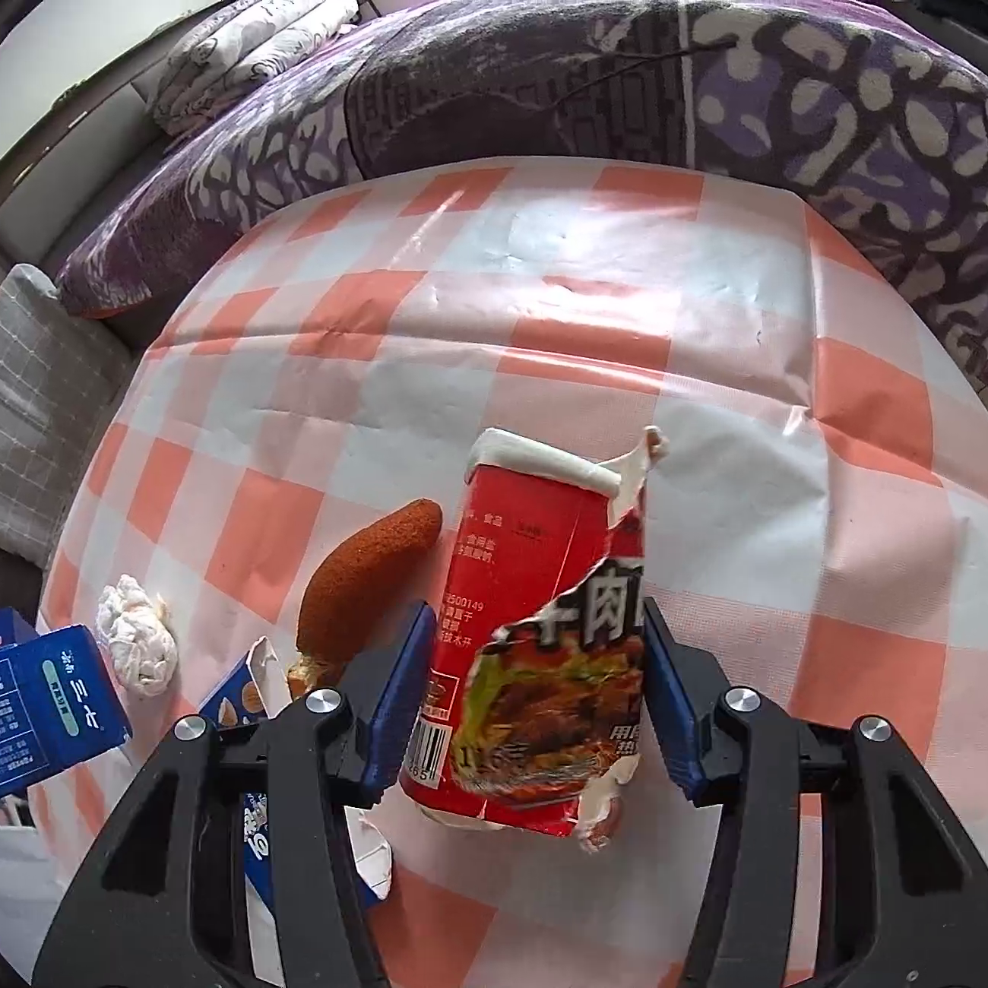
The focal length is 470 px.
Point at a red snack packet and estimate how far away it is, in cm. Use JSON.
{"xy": [529, 718], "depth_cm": 8.9}
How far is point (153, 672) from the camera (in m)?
0.140
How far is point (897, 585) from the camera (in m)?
0.105
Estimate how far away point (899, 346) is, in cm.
14.7
